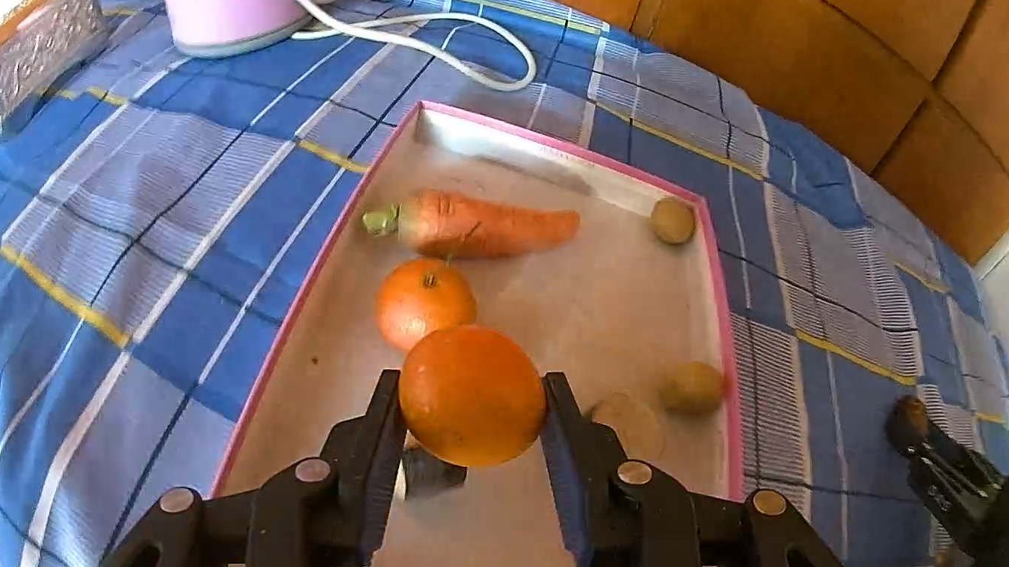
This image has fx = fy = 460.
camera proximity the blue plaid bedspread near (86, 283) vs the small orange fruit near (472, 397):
the small orange fruit
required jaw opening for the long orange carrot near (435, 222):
2.8 cm
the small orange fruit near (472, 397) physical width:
3.3 cm
